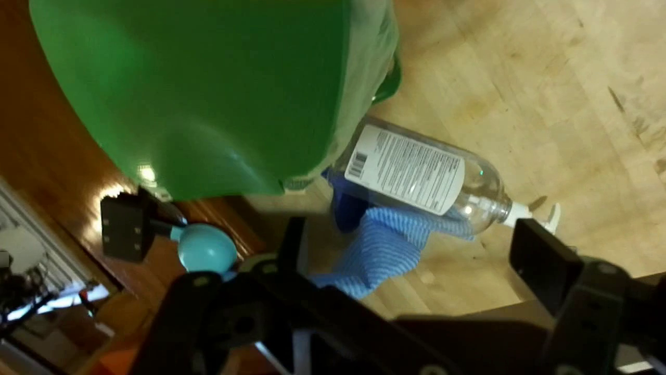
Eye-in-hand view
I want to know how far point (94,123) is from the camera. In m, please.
0.34
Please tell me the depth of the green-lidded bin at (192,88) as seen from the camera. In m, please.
0.27
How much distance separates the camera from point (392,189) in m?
0.45
